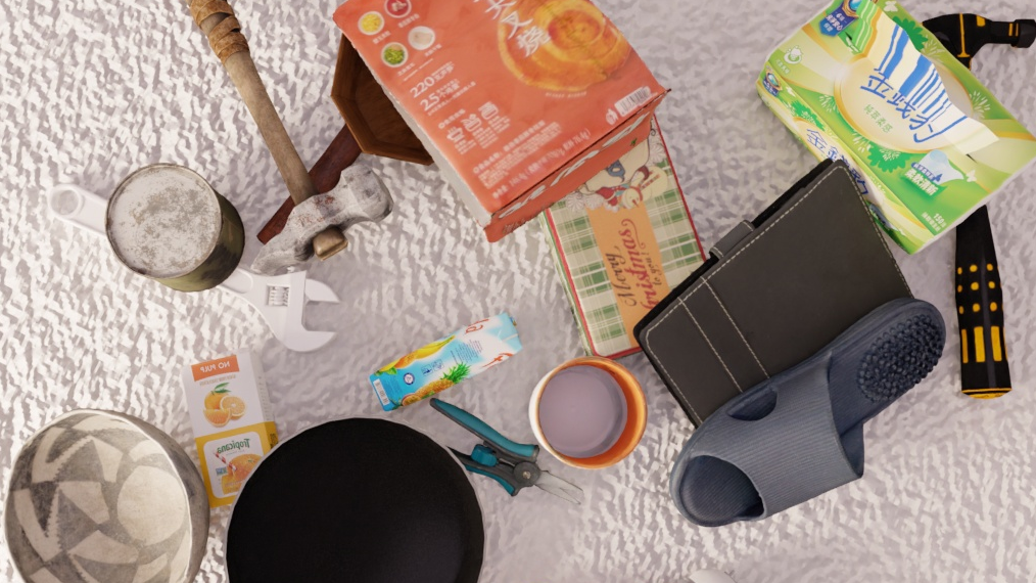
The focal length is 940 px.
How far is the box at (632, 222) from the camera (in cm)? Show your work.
Opposite edges: (654, 116), (589, 354)
Physical span ≈ 20.1 cm
Span in pixels = √((654 - 589)² + (354 - 116)²) = 247 px
Depth = focal length × physical span / span in pixels = 940 × 20.1 / 247 = 76.5 cm
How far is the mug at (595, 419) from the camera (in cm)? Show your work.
Opposite edges: (528, 412), (647, 412)
Physical span ≈ 9.2 cm
Span in pixels = 647 - 528 = 119 px
Depth = focal length × physical span / span in pixels = 940 × 9.2 / 119 = 72.7 cm
